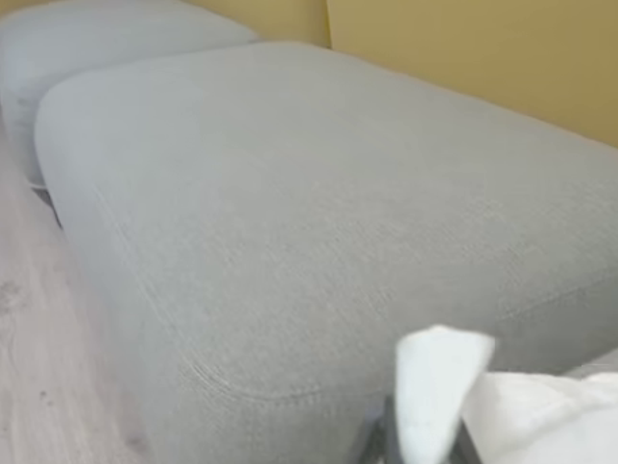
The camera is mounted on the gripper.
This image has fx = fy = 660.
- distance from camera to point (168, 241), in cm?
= 63.3
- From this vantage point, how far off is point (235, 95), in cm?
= 99.7
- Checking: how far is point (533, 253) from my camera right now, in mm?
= 524
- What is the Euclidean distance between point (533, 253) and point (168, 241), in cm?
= 32.5
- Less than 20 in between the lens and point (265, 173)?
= no
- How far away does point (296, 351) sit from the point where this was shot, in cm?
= 45.5
